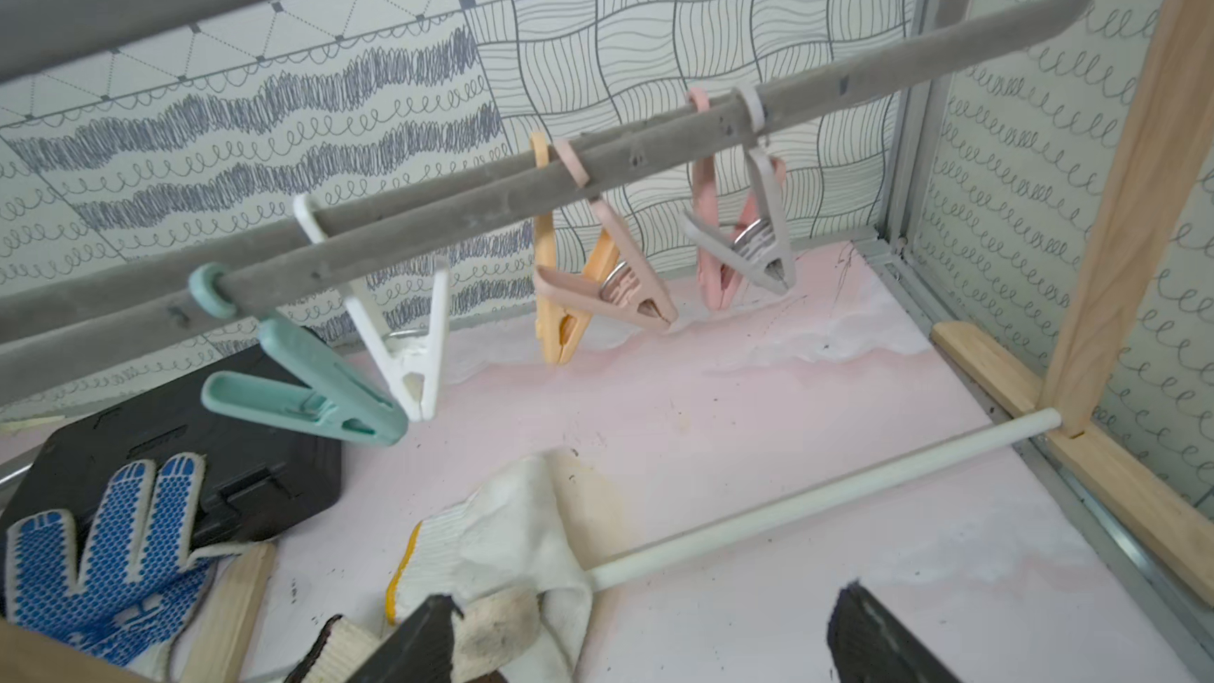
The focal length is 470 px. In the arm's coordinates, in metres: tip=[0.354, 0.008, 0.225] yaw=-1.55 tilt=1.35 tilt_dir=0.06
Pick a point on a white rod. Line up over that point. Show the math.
White rod: pixel (811, 497)
Going straight down, the gripper lands: below the image
Offset right in the image: about 0.084 m
Offset up in the image: about 0.147 m
Image right, in the arm's axes = (cos(yaw), sin(yaw)) = (cos(-1.55), sin(-1.55)) = (0.021, -1.000)
Image up, in the arm's axes = (-sin(yaw), cos(yaw)) = (1.000, 0.021)
Move = offset right * image right + offset up * image up = 0.084 * (0.021, -1.000) + 0.147 * (1.000, 0.021) = (0.149, -0.081) m
New position = tip + move = (0.354, 0.008) + (0.149, -0.081) = (0.503, -0.073) m
Length of the move = sqrt(0.149^2 + (-0.081)^2) = 0.170 m
Lined up before moving (within 0.02 m)? 0.170 >= 0.02, so no
